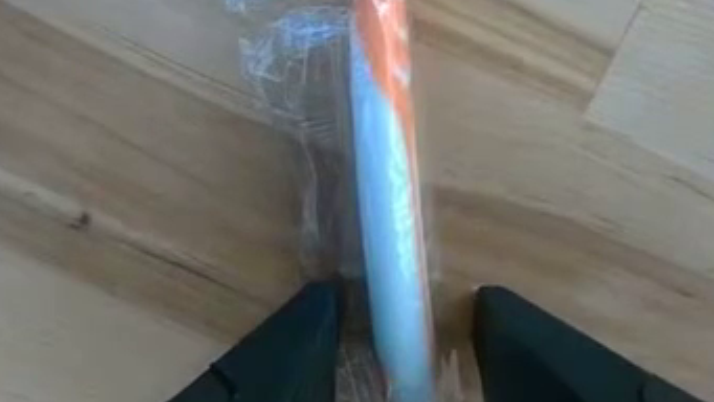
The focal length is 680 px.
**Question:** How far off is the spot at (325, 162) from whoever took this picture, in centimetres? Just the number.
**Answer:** 10

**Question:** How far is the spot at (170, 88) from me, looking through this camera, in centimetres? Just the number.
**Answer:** 10

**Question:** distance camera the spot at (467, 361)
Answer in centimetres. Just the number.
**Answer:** 11

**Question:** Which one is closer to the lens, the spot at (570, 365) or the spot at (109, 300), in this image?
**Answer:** spot at (570, 365)

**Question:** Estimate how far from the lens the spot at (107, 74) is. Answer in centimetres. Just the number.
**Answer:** 10

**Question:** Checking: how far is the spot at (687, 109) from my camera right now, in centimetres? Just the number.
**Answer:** 10

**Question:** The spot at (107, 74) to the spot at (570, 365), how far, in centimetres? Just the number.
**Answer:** 7

